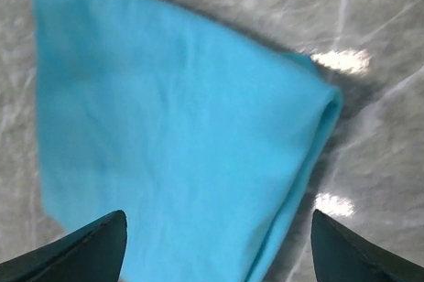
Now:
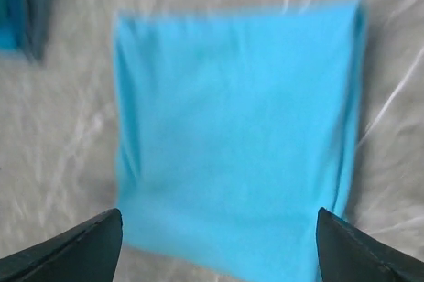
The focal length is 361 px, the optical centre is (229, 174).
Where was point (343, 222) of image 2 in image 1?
on the gripper
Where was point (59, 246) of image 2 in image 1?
on the gripper
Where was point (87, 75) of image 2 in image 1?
[25, 207]
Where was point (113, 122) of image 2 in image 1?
hidden
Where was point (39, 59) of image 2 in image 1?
out of view
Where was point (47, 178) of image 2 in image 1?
out of view
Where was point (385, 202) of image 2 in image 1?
out of view
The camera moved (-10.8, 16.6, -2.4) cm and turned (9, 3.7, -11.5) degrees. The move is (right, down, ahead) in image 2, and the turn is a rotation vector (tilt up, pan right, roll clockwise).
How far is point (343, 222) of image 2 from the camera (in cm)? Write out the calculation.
Same point in image 1: it moves with the camera, so can't triangulate
Depth ≈ 12.5 cm
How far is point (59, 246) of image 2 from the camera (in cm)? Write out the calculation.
Same point in image 1: it moves with the camera, so can't triangulate
Depth ≈ 10.2 cm
